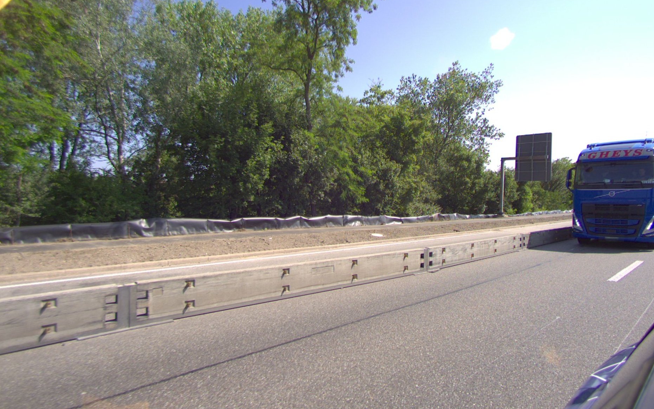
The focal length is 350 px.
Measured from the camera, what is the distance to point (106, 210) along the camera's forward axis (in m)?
13.3

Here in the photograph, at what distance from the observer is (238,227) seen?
15.4 m

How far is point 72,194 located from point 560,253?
1695cm

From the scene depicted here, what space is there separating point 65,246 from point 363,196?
1417 cm

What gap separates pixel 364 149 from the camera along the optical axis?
72.8 feet

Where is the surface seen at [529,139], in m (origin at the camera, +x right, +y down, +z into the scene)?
(19.22, -5.93, 33.38)

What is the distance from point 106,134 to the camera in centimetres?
1937

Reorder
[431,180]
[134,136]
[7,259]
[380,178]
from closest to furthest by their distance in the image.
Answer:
[7,259] → [134,136] → [380,178] → [431,180]

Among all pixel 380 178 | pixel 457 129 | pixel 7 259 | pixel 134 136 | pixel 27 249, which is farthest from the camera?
pixel 457 129

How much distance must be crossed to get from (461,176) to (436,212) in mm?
7624

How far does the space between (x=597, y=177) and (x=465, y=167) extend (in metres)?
22.0

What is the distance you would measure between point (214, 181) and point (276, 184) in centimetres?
315

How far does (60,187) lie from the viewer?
12.4 m

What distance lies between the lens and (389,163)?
72.0 ft

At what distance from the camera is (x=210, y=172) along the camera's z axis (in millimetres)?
16095

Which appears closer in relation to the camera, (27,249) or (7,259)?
(7,259)

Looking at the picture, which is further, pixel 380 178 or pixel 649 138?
pixel 380 178

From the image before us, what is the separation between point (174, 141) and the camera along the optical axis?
18766 mm

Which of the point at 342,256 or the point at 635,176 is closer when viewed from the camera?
the point at 342,256

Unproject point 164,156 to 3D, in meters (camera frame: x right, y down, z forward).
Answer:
(-8.79, -2.49, 18.70)

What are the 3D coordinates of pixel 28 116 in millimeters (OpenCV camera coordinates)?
(-9680, -2742, 11164)

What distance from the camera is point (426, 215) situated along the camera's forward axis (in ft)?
82.7

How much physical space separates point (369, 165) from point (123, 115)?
13.8 m
